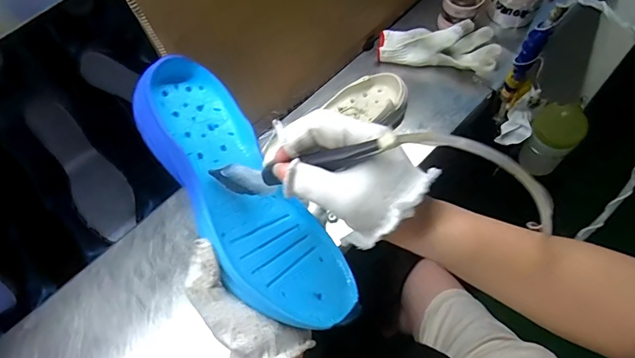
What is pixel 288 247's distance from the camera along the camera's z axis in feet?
1.22

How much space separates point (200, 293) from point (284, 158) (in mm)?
120

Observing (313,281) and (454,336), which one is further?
(454,336)

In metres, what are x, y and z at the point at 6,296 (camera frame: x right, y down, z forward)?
(-0.448, 0.170, 0.607)

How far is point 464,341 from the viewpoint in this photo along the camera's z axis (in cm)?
59.1

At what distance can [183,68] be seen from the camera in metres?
0.38

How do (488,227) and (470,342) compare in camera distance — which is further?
(470,342)

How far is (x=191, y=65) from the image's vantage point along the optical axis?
38.2 centimetres

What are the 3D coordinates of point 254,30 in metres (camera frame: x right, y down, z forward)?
(-0.087, -0.206, 0.586)

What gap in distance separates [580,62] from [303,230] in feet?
2.75

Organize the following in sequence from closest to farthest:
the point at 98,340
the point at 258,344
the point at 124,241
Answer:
1. the point at 258,344
2. the point at 98,340
3. the point at 124,241

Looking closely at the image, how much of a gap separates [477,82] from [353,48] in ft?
0.69

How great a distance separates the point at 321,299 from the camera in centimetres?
35.5

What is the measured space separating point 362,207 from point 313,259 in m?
0.11

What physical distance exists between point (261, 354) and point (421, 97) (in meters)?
0.50

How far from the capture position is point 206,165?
364 mm

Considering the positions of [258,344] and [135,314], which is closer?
[258,344]

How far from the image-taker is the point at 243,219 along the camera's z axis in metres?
0.36

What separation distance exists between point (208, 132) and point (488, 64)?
471 mm

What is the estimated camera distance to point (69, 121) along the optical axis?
0.66 meters

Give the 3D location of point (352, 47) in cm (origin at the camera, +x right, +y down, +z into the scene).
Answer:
(5.8, -21.9, 70.2)

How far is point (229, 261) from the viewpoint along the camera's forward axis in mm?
329

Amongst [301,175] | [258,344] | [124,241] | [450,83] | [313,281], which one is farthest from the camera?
[450,83]
